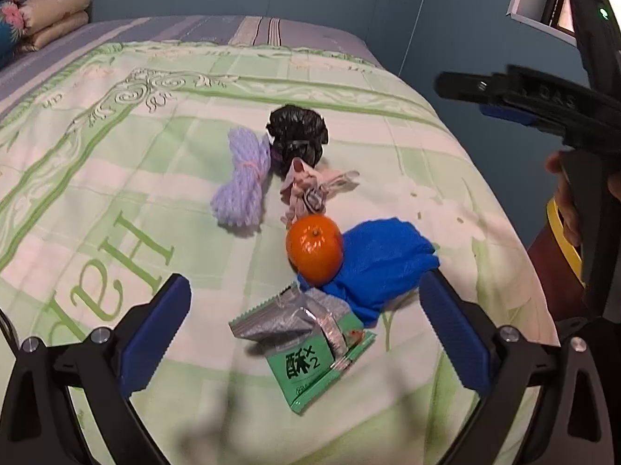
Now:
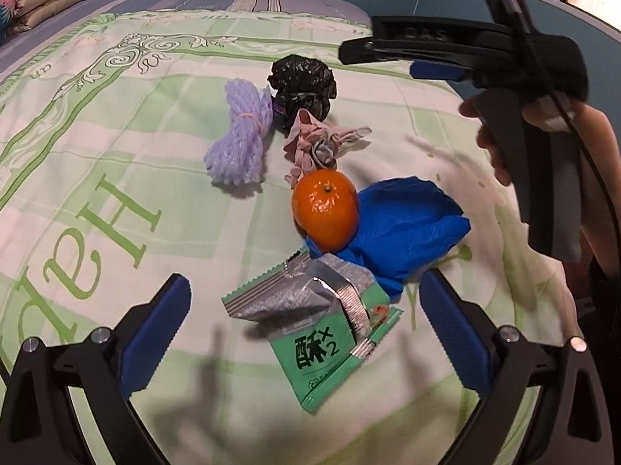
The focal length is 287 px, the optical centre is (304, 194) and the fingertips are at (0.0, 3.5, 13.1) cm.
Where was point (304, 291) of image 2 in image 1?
[293, 318]
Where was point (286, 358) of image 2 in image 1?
[279, 370]
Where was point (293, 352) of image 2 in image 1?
[284, 365]
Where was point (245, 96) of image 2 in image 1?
[246, 145]
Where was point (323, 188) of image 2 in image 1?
[312, 232]
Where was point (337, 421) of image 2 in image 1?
[320, 421]
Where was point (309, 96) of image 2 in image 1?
[303, 144]
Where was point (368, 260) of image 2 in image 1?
[349, 292]
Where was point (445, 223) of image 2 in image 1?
[416, 261]
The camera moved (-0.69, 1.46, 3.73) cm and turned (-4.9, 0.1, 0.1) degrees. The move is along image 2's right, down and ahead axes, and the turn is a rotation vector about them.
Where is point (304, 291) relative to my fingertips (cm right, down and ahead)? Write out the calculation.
In image 1: (293, 318)
Lens distortion: too large to triangulate
Estimated depth ~ 12.6 cm
Right of the camera = (x - centre x) * depth / focal length = (304 - 304) * 12.6 / 287 = 0.0 cm
Down from the camera = (y - centre y) * depth / focal length = (291 - 194) * 12.6 / 287 = 4.3 cm
Offset = (right, down, depth) - fingertips = (0.0, 4.3, 12.6) - (0.0, 3.5, 13.1) = (0.0, 0.8, -0.5) cm
If I closed now, would that point be between the fingertips? yes
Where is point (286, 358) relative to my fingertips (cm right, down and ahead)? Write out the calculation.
In image 1: (279, 370)
Lens distortion: too large to triangulate
Estimated depth ~ 12.7 cm
Right of the camera ~ -0.9 cm
Down from the camera ~ 8.2 cm
Offset = (right, down, depth) - fingertips = (-0.9, 8.2, 12.7) - (0.0, 3.5, 13.1) = (-0.9, 4.7, -0.4) cm
If I closed now, would that point be between the fingertips? no
